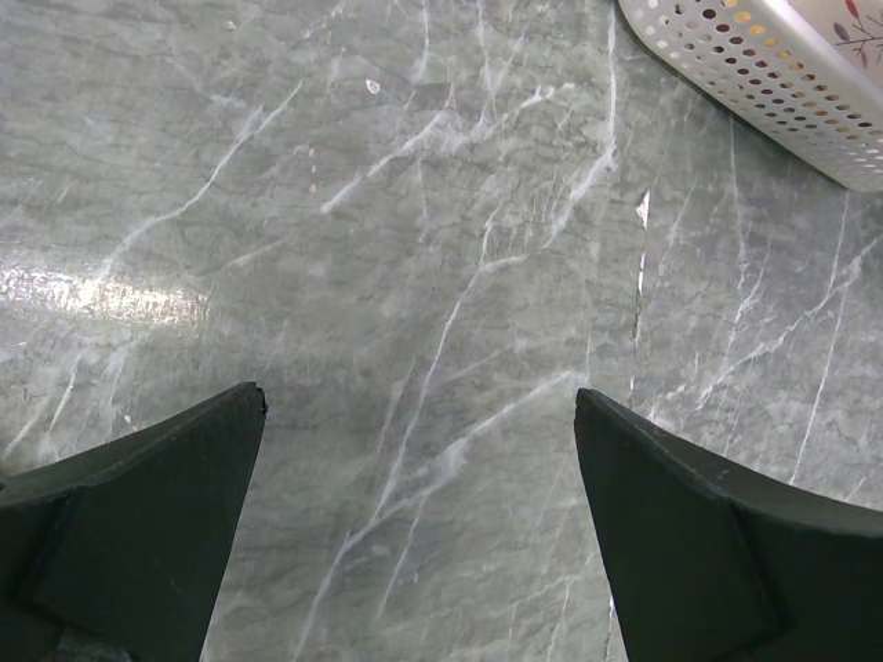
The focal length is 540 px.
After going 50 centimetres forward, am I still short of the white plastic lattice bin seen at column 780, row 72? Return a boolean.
False
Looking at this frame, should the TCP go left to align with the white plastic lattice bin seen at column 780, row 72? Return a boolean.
False
